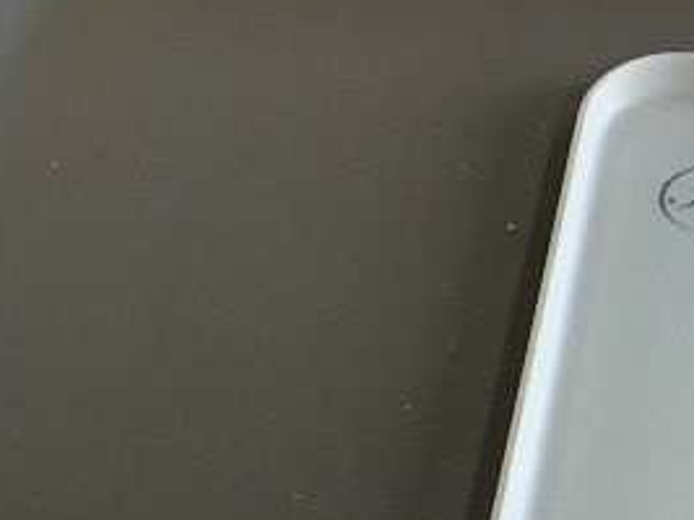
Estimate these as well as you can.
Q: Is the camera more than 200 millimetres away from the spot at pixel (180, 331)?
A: Yep
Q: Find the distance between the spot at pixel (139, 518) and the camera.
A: I'd say 341 millimetres.
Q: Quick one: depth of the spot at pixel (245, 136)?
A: The spot at pixel (245, 136) sits about 414 millimetres away.
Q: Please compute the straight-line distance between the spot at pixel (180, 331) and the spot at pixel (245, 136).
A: It's about 79 millimetres.
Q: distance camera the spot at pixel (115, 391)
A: It's 362 millimetres away.
